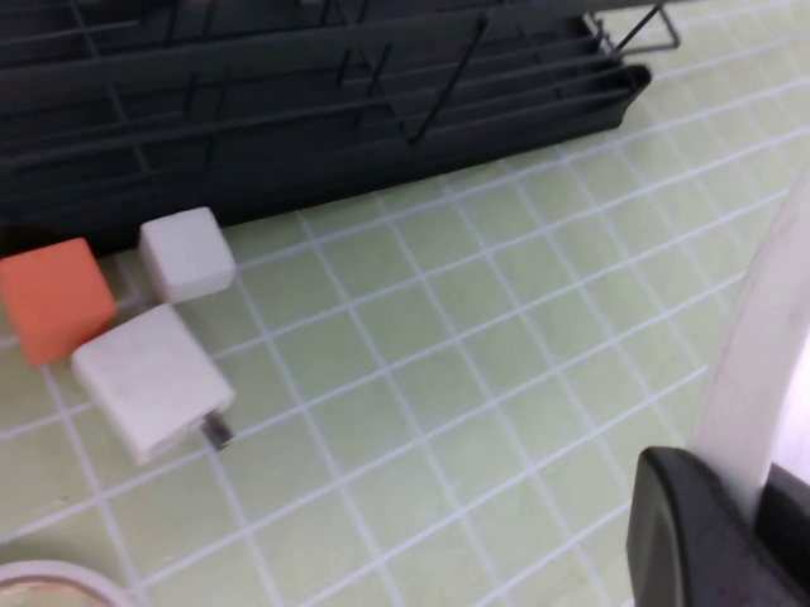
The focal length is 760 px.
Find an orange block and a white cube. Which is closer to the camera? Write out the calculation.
Orange block: at (53, 299), depth ~ 31.3 cm
White cube: at (186, 253), depth ~ 35.1 cm
Compare the depths: 31.3 < 35.1
Closer: orange block
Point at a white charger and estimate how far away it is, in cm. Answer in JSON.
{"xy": [152, 378], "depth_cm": 32.0}
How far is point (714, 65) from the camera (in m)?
0.61
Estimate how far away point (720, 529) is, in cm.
8.7
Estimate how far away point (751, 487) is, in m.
0.10
